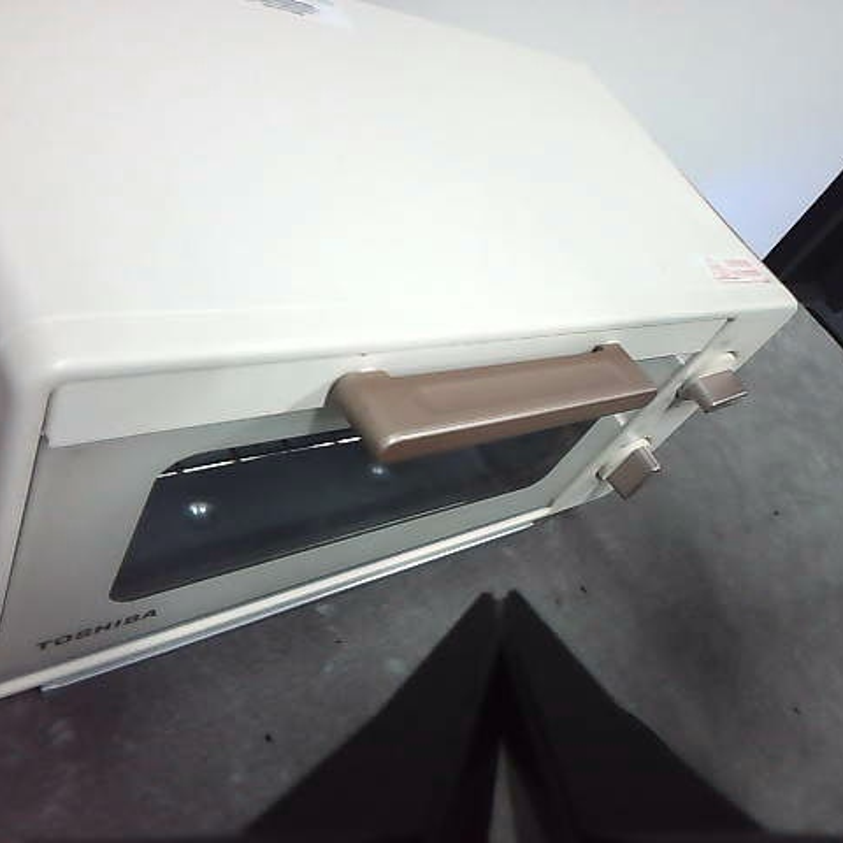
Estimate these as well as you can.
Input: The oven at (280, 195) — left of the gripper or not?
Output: Yep
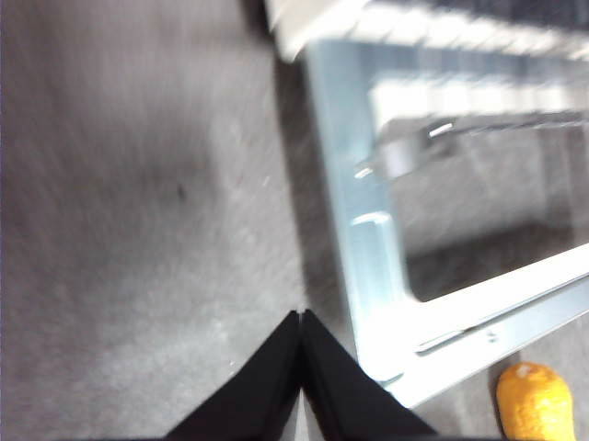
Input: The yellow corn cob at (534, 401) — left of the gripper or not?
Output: Nope
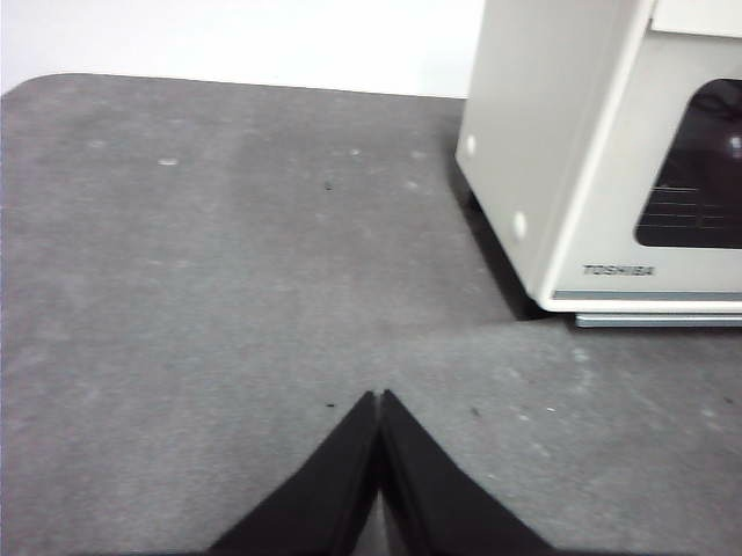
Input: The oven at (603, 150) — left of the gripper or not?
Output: Nope
